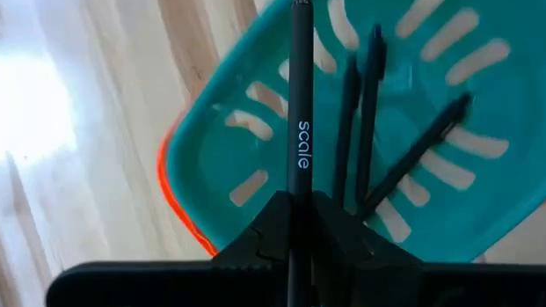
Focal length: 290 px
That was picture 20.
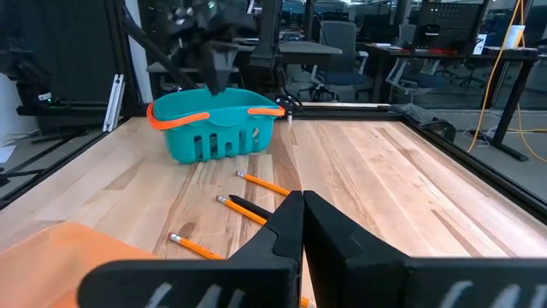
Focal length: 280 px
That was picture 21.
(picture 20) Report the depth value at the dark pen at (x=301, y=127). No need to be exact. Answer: 99 mm.
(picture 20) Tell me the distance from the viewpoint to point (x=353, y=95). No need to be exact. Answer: 234 mm.
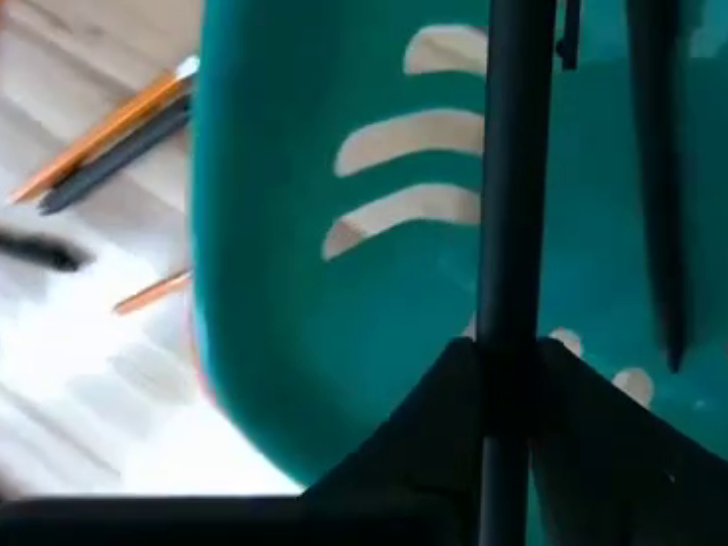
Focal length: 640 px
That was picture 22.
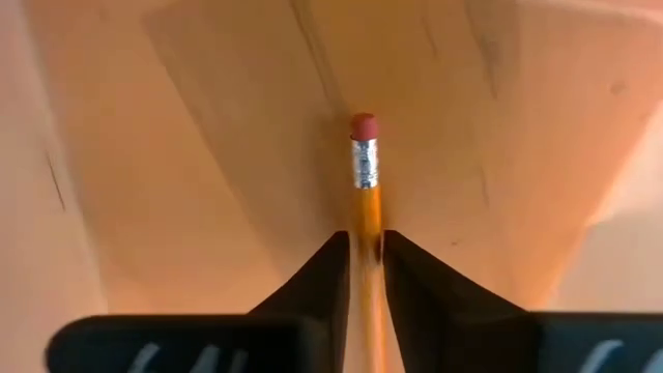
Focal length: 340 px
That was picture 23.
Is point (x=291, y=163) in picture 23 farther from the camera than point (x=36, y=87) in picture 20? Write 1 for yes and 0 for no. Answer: 0
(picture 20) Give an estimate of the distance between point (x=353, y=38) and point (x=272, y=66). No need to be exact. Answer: 70 mm.
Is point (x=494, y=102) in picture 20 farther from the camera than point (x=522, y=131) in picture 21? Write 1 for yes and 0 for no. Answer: 0
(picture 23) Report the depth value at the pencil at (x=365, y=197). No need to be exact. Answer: 101 mm.
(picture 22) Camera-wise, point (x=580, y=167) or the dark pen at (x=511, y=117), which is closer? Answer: The dark pen at (x=511, y=117).
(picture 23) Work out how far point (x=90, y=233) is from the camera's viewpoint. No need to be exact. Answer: 112 mm.
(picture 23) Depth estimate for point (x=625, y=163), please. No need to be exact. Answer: 103 mm.
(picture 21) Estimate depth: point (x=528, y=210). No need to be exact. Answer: 399 mm.
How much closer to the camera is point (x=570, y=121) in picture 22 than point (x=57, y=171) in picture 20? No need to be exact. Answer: 125 mm.
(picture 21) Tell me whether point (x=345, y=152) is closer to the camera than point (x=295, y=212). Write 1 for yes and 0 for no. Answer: 0
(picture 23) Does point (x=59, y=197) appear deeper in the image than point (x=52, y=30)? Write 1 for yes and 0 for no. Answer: 1
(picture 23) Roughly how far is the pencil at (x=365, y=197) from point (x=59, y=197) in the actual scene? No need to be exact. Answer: 96 mm.
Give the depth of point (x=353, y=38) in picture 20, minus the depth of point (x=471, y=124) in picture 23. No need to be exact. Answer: 136 mm.
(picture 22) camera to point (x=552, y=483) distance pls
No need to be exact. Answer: 80 mm.
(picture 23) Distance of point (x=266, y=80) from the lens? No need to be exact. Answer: 88 mm.
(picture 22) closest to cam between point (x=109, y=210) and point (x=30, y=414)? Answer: Point (x=109, y=210).
